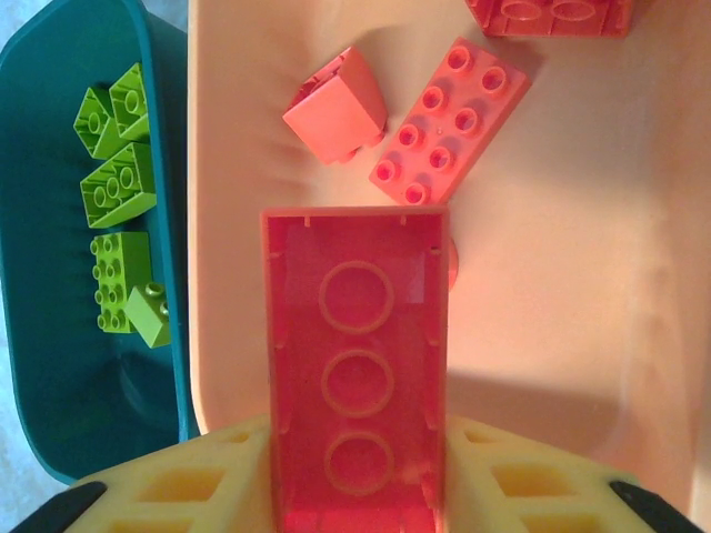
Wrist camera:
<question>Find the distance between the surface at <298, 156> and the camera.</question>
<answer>20.3 centimeters</answer>
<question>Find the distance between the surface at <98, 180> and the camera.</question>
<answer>27.5 centimeters</answer>
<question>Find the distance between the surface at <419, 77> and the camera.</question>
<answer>18.0 centimeters</answer>
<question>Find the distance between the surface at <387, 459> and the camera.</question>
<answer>7.9 centimeters</answer>
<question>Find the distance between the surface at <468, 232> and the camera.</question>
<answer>17.5 centimeters</answer>
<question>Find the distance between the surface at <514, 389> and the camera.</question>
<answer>16.9 centimeters</answer>
